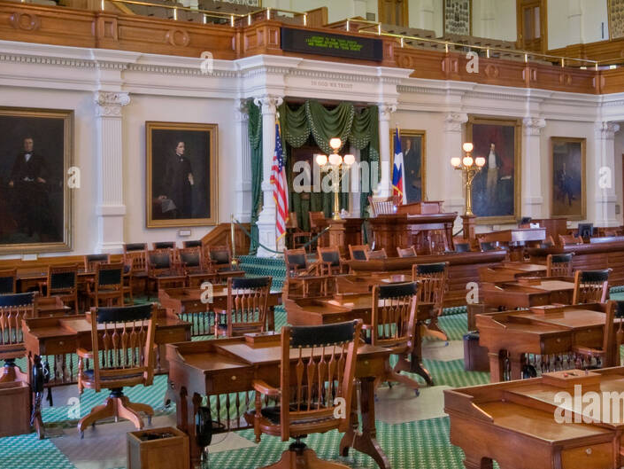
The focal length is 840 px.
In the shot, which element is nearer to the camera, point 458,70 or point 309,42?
point 309,42

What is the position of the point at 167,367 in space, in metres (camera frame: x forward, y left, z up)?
(6.10, 1.03, -0.95)

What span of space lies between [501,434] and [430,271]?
5768 millimetres

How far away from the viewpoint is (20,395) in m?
7.00

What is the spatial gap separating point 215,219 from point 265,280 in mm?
8641

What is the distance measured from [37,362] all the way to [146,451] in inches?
81.4

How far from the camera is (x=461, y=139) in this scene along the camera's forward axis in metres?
20.9

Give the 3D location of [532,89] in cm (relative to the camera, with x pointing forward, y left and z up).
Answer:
(2189, -580, 382)

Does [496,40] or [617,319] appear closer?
[617,319]

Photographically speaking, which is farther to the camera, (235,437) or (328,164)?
(328,164)

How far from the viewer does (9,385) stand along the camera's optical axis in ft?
23.6

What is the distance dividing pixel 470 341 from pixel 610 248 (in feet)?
27.2

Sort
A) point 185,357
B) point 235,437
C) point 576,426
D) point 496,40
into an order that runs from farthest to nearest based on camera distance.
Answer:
1. point 496,40
2. point 235,437
3. point 185,357
4. point 576,426

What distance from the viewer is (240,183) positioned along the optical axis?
1772cm

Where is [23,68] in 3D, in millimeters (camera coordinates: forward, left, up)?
(14979, 5076, 2921)

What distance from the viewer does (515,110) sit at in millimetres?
21853

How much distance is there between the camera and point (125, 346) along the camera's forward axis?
6526mm

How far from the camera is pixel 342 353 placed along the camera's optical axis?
208 inches

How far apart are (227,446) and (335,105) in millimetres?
12817

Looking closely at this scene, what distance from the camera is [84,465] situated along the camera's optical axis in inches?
239

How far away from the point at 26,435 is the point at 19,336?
1349 mm

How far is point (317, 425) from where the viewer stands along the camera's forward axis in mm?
5144

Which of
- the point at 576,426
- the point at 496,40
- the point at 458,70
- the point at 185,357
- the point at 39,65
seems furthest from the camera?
the point at 496,40
